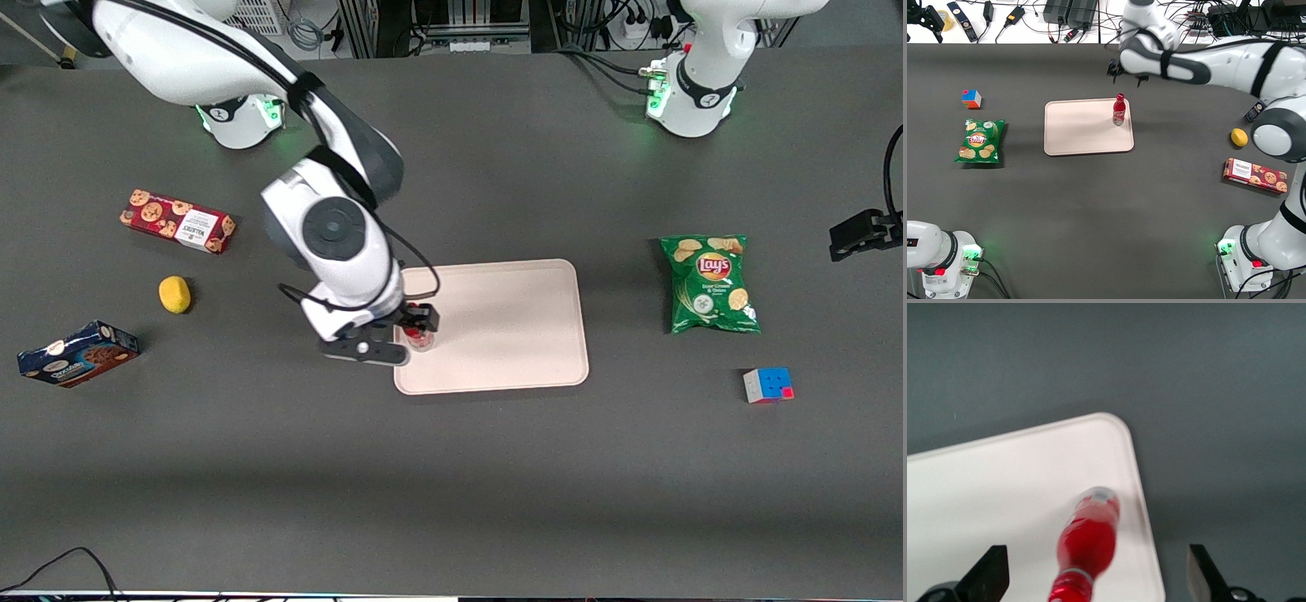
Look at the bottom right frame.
Operator: What lateral and vertical jog brings the TCP onto the line toward the bottle at x=1085, y=556? Reply in plain English.
Robot: Correction is 8 mm to the left and 21 mm down.
Operator: How close are the fingertips to the tray at x=968, y=501, distance-wise? Reply in plain English.
Robot: It measures 205 mm.
Operator: Would a 20 mm advance of the TCP along its approach vector fall short of the bottle at x=1085, y=556? (yes/no)
Robot: yes
